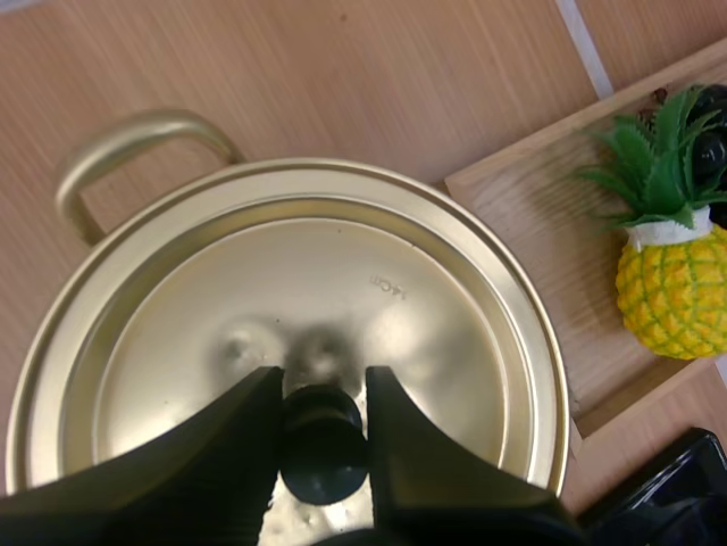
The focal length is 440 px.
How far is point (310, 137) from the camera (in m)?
0.219
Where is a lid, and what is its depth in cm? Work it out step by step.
Position in the image: (316, 267)
Edge pixels: (43, 325), (550, 325)
Apparent span = 550 - 43 = 507 px
True span: about 16.2 cm
Distance from the camera = focal length * true span / apparent span = 440 * 16.2 / 507 = 14.1 cm
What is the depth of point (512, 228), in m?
0.237
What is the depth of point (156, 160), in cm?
20.2
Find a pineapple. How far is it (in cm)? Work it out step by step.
Position in the image: (673, 264)
Edge pixels: (644, 124), (673, 356)
Apparent span = sqrt((673 - 644)^2 + (356 - 124)^2) = 234 px
True span: about 11.4 cm
Distance from the camera = focal length * true span / apparent span = 440 * 11.4 / 234 = 21.4 cm
